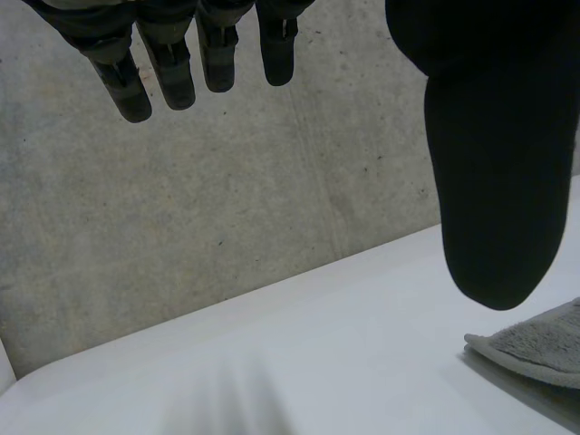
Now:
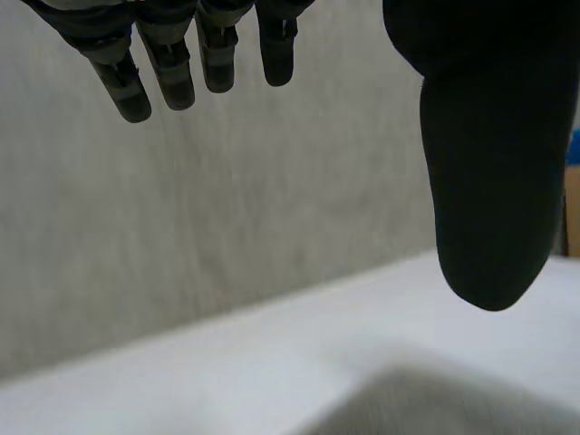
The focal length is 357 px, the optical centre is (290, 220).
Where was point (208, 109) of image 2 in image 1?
[323, 56]
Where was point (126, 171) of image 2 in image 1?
[259, 123]
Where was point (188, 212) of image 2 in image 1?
[316, 156]
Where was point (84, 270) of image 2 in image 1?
[235, 216]
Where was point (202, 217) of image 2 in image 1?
[329, 160]
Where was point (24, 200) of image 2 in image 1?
[182, 157]
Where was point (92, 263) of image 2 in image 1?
[240, 209]
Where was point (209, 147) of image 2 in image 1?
[328, 92]
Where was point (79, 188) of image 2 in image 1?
[223, 143]
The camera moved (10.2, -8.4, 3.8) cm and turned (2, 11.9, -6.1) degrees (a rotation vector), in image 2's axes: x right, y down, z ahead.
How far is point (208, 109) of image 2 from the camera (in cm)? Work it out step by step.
Same point in image 1: (323, 56)
Lens distortion: small
Corrected for the turn = (323, 56) rotated by (-2, -11.9, 6.1) degrees = (265, 72)
Disparity in x = 265 − 208 = 57 px
Pixels from centre = 265 − 290 = -25 px
Depth = (focal length × move right − pixels from centre × move ahead) / disparity = (357 × 10.2 − (-25) × 3.8) / 57 = (3641.4 − (-95)) / 57 = 3736.4 / 57 = 65.6 cm
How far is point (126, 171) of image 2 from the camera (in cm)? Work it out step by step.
Same point in image 1: (259, 123)
Lens distortion: small
Corrected for the turn = (259, 123) rotated by (-2, -11.9, 6.1) degrees = (193, 126)
Disparity in x = 193 − 126 = 67 px
Pixels from centre = 193 − 290 = -97 px
Depth = (focal length × move right − pixels from centre × move ahead) / disparity = (357 × 10.2 − (-97) × 3.8) / 67 = (3641.4 − (-368.6)) / 67 = 4010 / 67 = 59.9 cm
